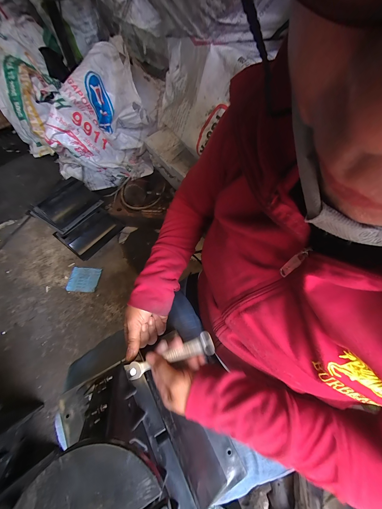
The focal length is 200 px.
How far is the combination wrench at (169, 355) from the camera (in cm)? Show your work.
Edge pixels: (125, 372), (212, 341)
Real size across the view ≈ 14.0 cm
Apparent size = √((212 - 125)² + (372 - 341)²) = 92 px
Depth = focal length · real size / apparent size = 200 · 14.0 / 92 = 30.4 cm
